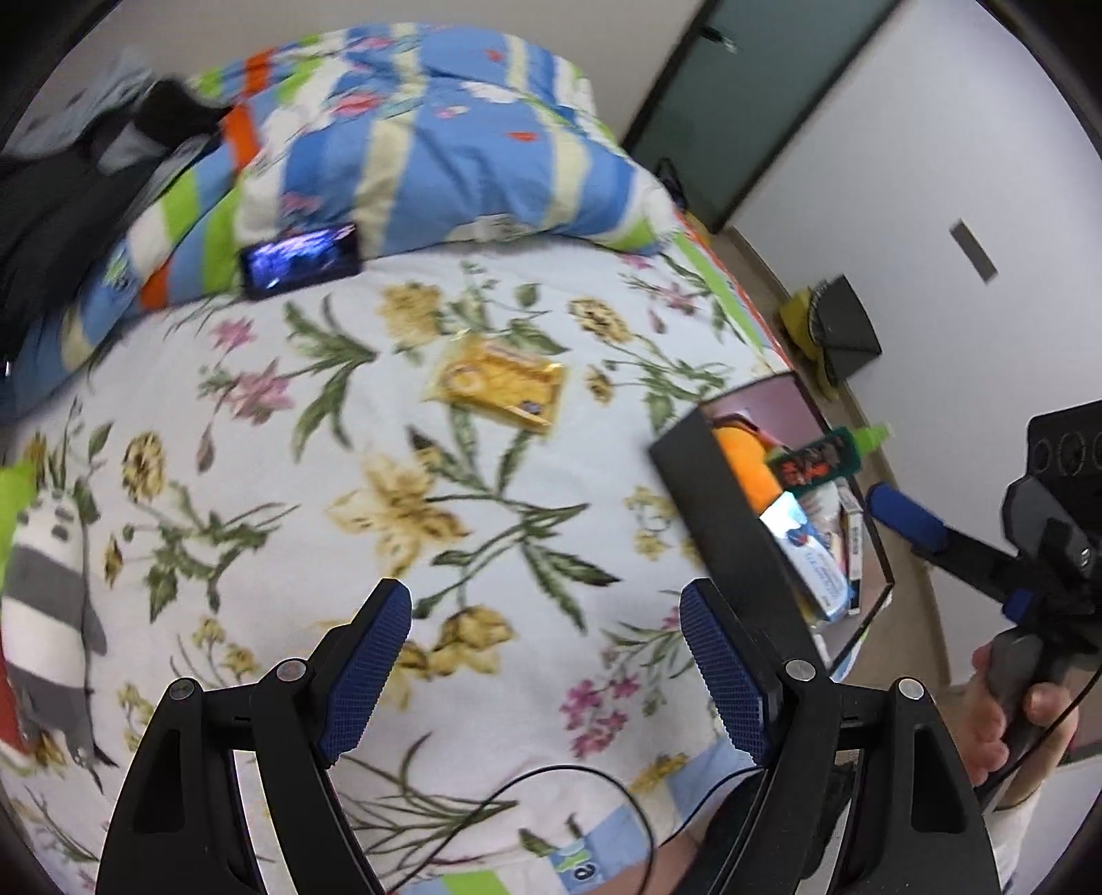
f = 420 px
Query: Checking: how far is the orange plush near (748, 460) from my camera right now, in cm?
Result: The camera is separated from the orange plush near (748, 460) by 41 centimetres.
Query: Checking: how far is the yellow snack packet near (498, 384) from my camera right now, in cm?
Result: The camera is separated from the yellow snack packet near (498, 384) by 44 centimetres.
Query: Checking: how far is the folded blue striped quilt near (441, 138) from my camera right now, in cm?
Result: The camera is separated from the folded blue striped quilt near (441, 138) by 38 centimetres.
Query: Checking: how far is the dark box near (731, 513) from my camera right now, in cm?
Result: The camera is separated from the dark box near (731, 513) by 41 centimetres.
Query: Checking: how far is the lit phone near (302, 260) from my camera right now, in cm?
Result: The camera is separated from the lit phone near (302, 260) by 41 centimetres.
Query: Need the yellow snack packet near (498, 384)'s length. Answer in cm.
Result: In the real world, the longest dimension of the yellow snack packet near (498, 384) is about 14 centimetres.
